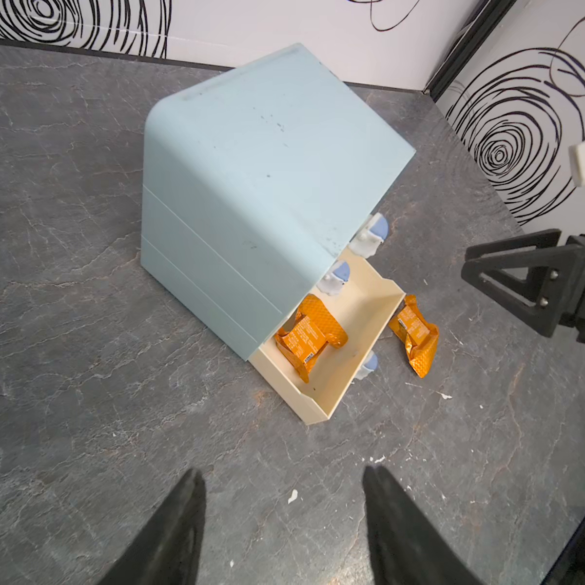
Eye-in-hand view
Please check if the fingers are aligned to the orange cookie packet at (315,330) within 50 mm. Answer in JSON.
=> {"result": false}
What advance is still needed to bring the fingertips level with the orange cookie packet at (315,330) in millimeters? Answer in JSON.
=> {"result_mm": 223}
